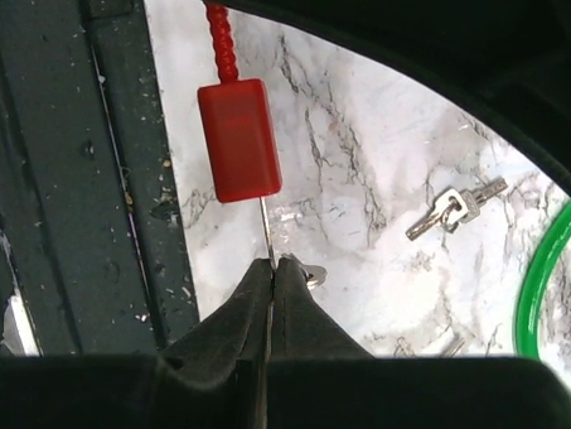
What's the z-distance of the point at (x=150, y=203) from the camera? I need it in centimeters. 27 cm
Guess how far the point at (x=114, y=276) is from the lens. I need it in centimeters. 27 cm
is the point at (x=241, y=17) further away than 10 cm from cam yes
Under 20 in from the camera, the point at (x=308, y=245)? yes
